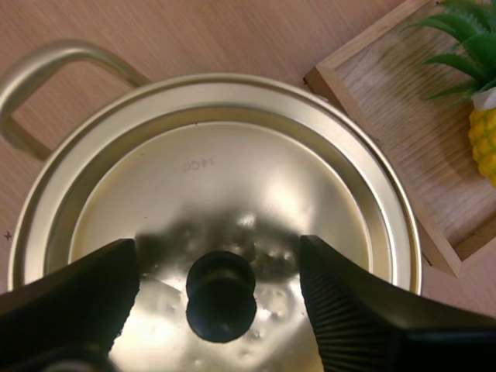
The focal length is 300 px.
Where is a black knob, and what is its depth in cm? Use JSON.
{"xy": [220, 295], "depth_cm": 9.9}
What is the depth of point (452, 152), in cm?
20.2
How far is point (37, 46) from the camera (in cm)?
18.6
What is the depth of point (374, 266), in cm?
13.7
